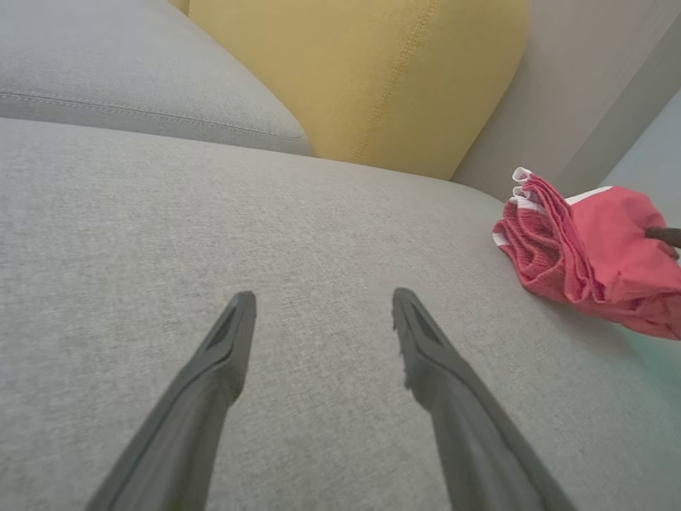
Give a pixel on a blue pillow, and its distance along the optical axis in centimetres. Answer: no blue pillow in this image
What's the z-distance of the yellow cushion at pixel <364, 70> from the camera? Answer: approx. 56.6 cm
